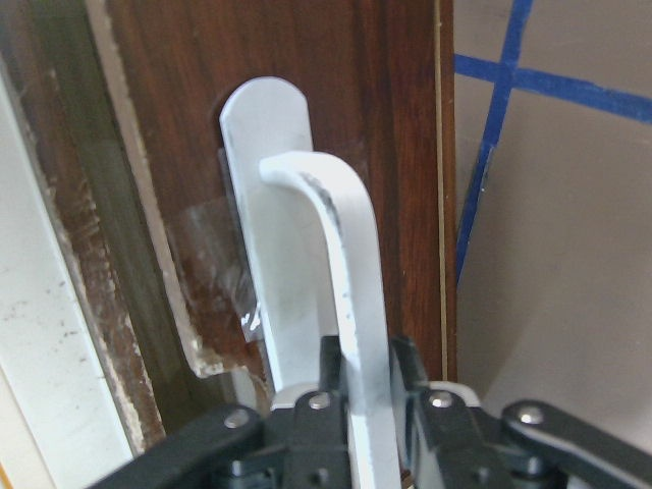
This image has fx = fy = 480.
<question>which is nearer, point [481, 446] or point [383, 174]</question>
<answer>point [481, 446]</answer>
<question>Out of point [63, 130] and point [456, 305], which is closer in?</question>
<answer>point [63, 130]</answer>
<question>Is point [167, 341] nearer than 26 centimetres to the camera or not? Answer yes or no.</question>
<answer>Yes</answer>
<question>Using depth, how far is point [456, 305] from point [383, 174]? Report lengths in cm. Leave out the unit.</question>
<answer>11.8</answer>
